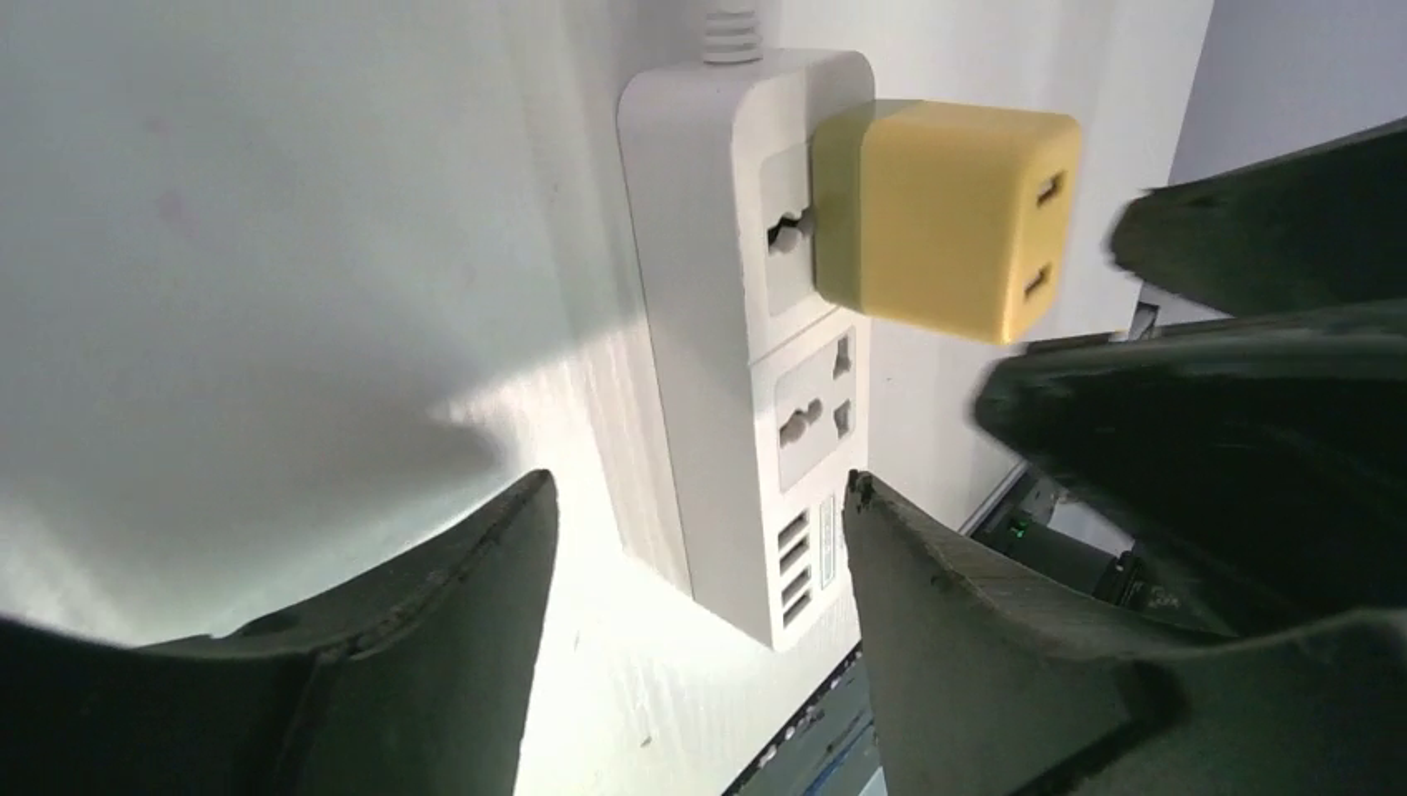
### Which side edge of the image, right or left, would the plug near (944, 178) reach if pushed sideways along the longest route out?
Left.

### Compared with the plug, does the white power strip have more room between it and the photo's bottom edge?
No.

